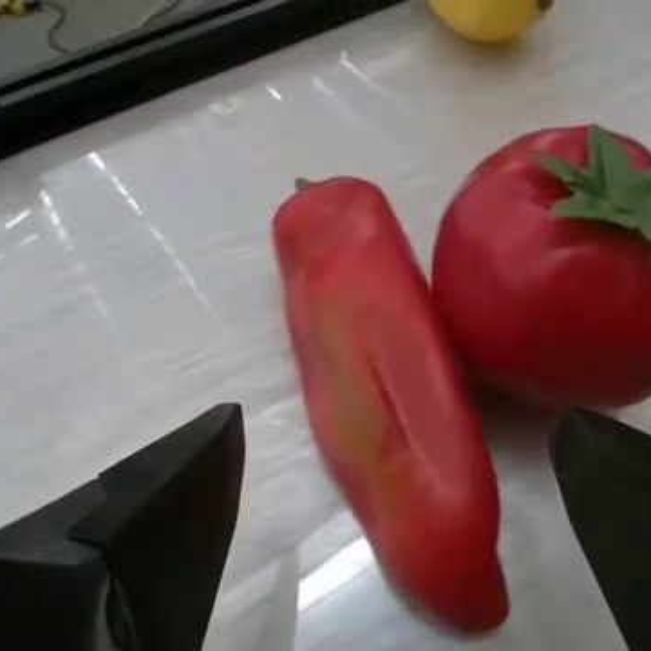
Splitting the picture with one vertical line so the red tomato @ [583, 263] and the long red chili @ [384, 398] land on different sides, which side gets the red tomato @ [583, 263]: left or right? Right.
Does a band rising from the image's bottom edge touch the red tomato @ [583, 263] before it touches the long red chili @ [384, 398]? No.
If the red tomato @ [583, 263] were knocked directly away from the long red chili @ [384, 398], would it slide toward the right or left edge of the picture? Right.
